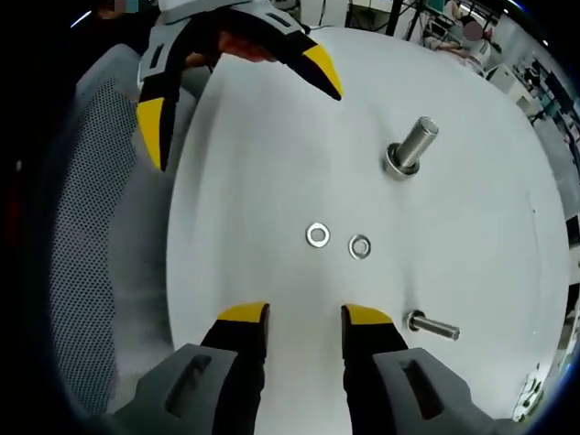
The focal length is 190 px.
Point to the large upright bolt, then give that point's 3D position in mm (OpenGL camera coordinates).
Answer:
(410, 148), at (98, 57, -131)

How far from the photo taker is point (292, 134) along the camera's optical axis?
18.7 centimetres

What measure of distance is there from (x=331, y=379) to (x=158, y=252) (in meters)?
0.211

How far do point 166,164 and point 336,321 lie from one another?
0.557ft

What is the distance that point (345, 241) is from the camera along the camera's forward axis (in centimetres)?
15.4

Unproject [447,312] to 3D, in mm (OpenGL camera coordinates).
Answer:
(153, -93, -126)

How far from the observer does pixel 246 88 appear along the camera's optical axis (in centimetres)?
21.6

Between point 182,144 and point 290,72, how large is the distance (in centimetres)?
17.6

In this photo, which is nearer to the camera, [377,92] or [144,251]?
[144,251]

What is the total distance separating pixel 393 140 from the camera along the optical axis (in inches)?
7.09

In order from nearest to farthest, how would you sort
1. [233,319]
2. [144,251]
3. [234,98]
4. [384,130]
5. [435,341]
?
1. [233,319]
2. [435,341]
3. [144,251]
4. [384,130]
5. [234,98]

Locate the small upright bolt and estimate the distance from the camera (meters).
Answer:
[432, 325], 0.095 meters

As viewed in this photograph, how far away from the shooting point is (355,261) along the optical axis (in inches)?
5.85

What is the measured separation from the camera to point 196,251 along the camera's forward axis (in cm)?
15.9

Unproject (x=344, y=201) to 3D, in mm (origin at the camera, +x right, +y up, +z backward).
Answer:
(47, 14, -163)

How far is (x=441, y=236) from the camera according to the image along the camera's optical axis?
14.8 centimetres

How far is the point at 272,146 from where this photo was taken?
0.601 ft

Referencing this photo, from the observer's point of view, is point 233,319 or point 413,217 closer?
point 233,319

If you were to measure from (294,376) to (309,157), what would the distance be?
0.649 feet
